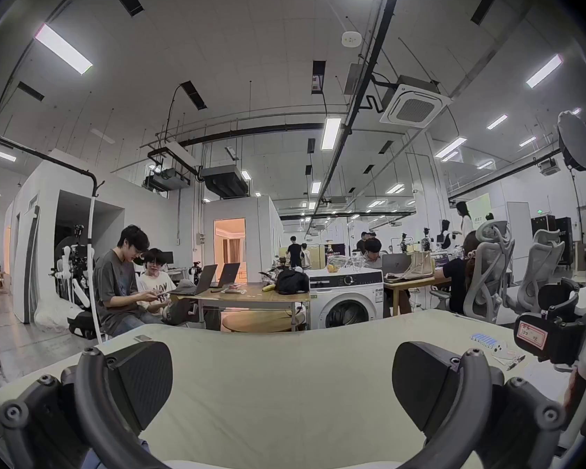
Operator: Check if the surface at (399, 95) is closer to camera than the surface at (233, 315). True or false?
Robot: False.
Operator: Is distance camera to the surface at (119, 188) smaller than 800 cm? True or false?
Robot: True.
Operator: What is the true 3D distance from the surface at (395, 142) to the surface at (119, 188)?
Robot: 925 cm.
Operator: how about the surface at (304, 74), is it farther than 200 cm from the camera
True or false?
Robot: True.
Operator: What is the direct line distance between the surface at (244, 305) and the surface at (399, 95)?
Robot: 349 cm.
